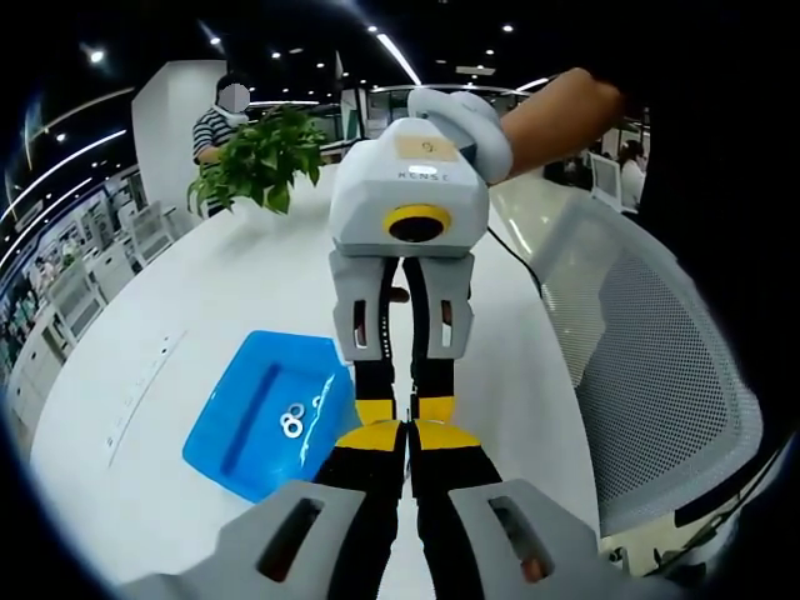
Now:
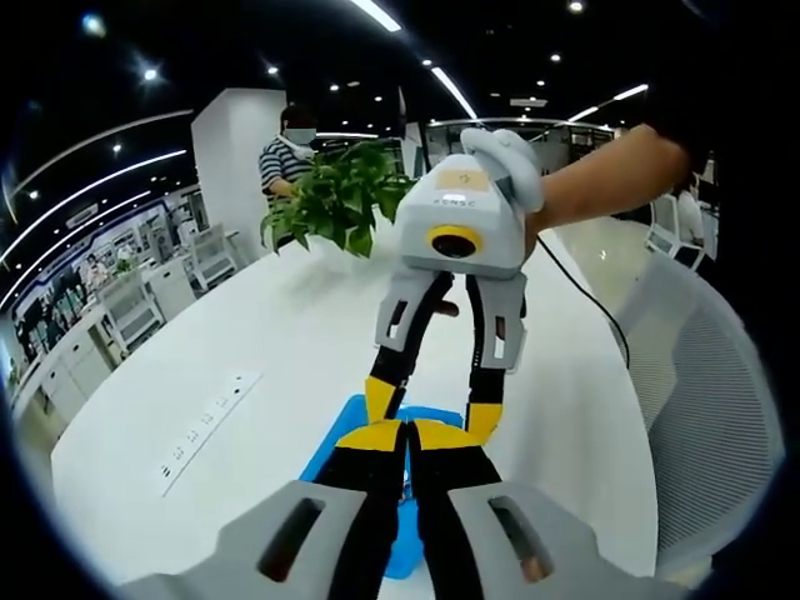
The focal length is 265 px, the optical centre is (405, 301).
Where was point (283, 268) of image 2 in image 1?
[210, 233]
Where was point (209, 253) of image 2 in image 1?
[148, 232]
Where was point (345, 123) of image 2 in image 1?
[286, 90]
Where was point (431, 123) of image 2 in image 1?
[374, 89]
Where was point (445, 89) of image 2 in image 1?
[390, 55]
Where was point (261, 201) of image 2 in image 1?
[198, 175]
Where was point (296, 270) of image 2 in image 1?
[223, 234]
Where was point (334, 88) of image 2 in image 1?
[276, 55]
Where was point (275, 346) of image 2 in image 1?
[199, 306]
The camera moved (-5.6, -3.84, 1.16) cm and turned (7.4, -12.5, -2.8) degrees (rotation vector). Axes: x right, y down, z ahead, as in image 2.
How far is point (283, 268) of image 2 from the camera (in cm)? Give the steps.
Same point in image 1: (210, 233)
Lens distortion: too large to triangulate
Depth ≈ 86.7 cm
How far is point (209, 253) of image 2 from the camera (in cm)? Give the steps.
Same point in image 1: (148, 232)
Lens distortion: too large to triangulate
Depth ≈ 211.4 cm
